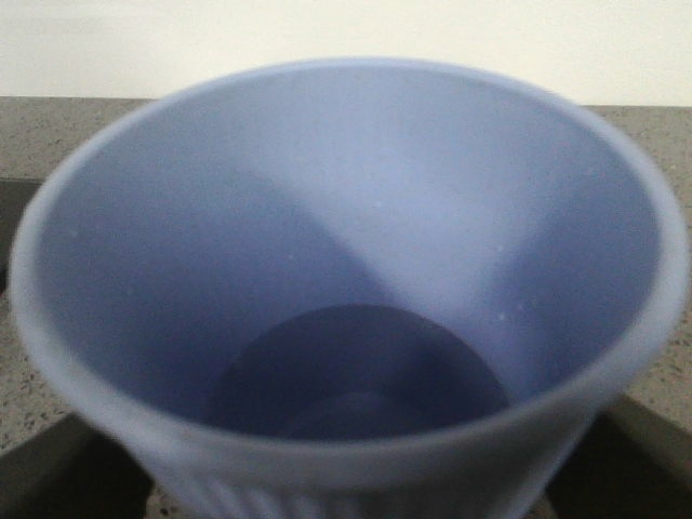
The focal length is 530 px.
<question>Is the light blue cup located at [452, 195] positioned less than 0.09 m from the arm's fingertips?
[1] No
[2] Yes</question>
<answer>2</answer>
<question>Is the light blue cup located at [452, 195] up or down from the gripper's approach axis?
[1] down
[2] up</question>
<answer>2</answer>
